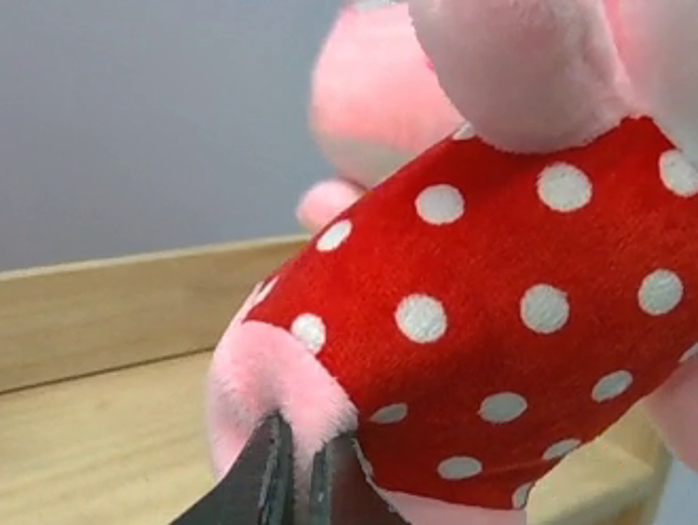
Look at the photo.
The image puts the surface at (673,280) at a depth of 14.1 cm.
The distance between the lens and the surface at (506,449) is 14.9 cm.
In this photo, of the surface at (542,430) and the surface at (426,66), the one closer to the camera is the surface at (542,430).
In camera coordinates, the surface at (472,297) has a depth of 13.6 cm.
The camera sees the surface at (326,147) at a depth of 38.1 cm.
